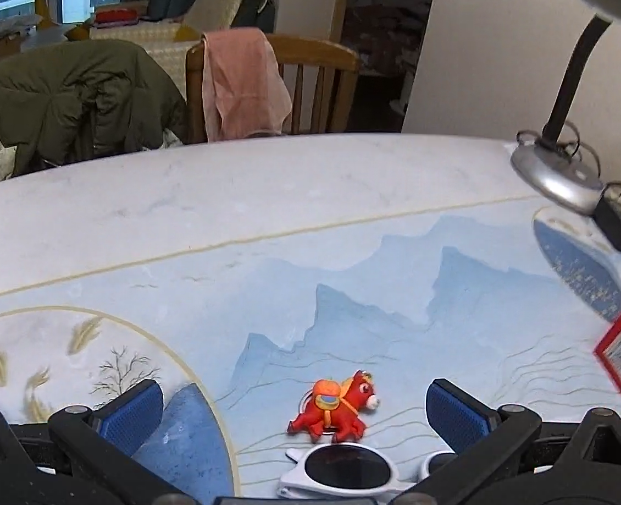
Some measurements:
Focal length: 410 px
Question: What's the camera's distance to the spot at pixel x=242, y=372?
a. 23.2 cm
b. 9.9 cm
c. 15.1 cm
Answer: a. 23.2 cm

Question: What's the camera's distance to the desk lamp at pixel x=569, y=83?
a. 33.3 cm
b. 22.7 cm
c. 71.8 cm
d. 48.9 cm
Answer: d. 48.9 cm

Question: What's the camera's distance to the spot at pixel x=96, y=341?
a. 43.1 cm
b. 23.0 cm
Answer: b. 23.0 cm

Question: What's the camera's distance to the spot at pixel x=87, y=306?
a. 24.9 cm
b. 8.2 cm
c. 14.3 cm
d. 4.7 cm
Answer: a. 24.9 cm

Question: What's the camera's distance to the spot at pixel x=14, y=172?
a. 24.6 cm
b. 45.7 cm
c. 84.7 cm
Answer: c. 84.7 cm

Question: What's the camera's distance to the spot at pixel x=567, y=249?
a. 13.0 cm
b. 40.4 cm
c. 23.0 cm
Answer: b. 40.4 cm

